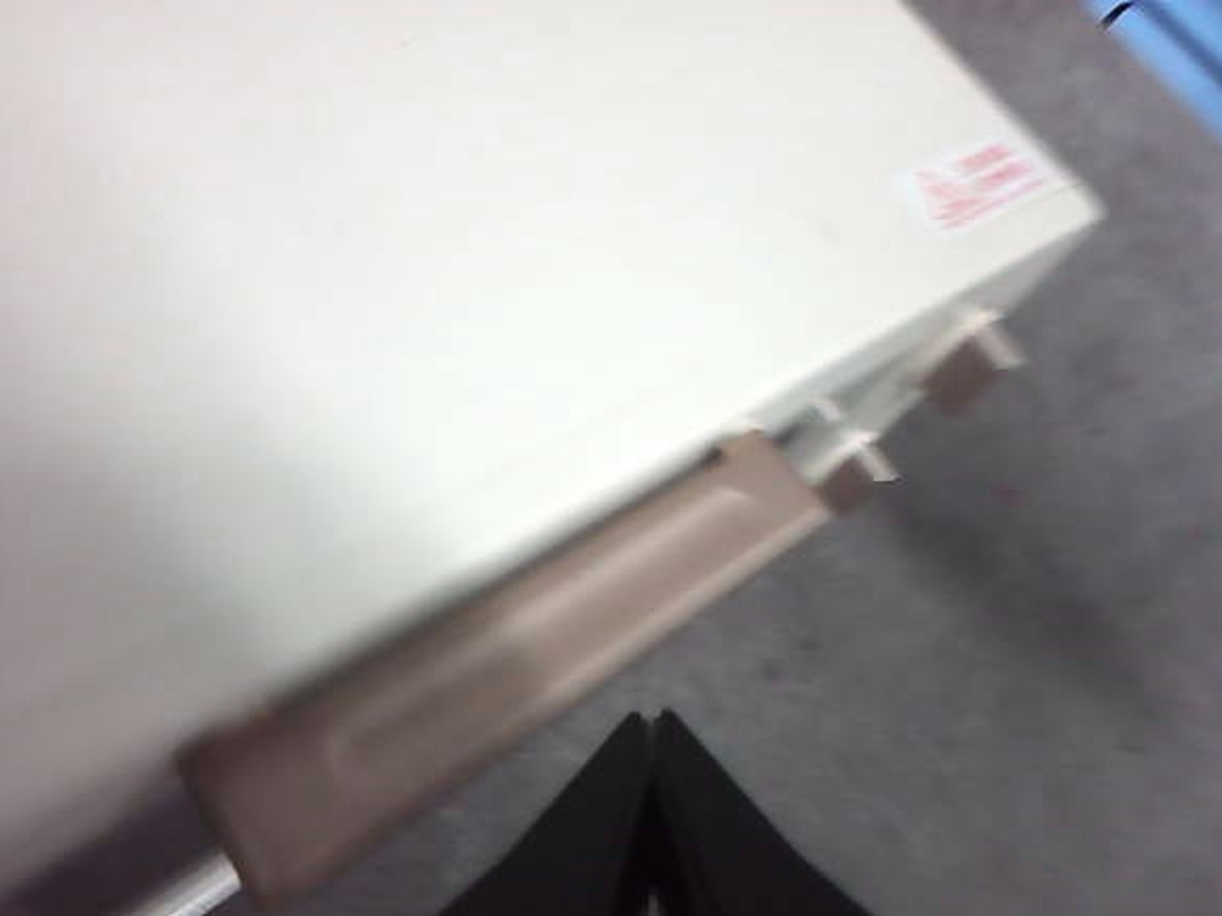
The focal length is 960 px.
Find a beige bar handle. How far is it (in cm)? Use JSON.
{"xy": [530, 655], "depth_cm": 17.6}
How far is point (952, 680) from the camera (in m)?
0.440
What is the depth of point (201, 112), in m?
0.191
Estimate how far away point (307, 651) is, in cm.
15.5
